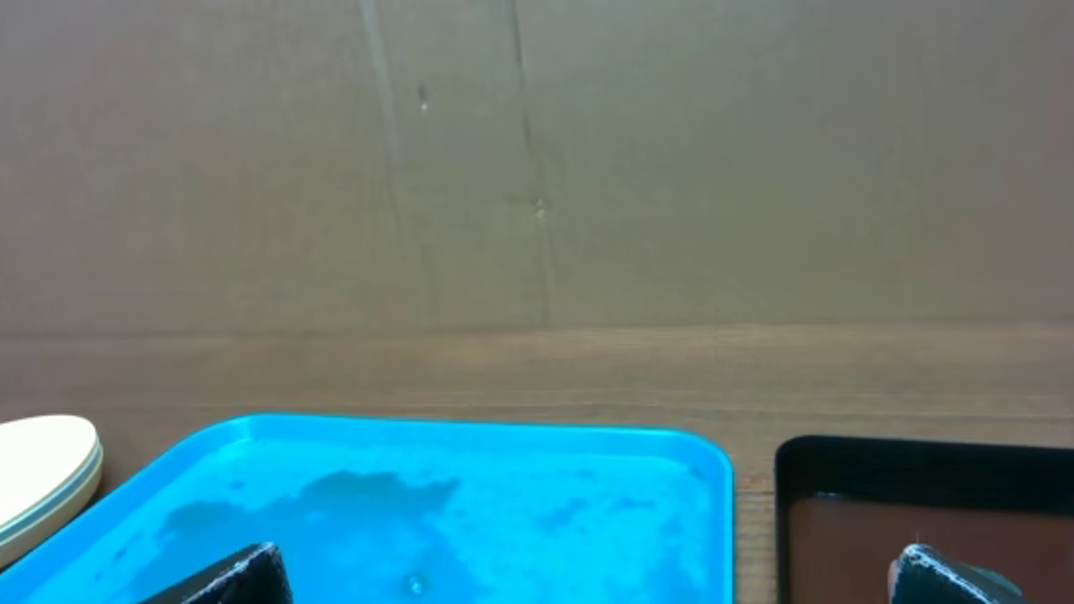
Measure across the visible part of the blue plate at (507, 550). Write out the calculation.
Real size ~ 41.6 cm
Opposite edges: (34, 553), (731, 559)
Size in pixels = sqrt((731 - 34)**2 + (559 - 553)**2) = 697 px
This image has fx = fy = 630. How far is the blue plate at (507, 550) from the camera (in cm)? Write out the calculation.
Depth = focal length * real size / size in pixels = 630 * 41.6 / 697 = 37.6 cm
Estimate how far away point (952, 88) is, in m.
0.51
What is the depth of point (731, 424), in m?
0.46
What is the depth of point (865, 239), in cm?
57.0
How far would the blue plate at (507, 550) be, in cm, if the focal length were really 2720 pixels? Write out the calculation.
Depth = focal length * real size / size in pixels = 2720 * 41.6 / 697 = 162.3 cm
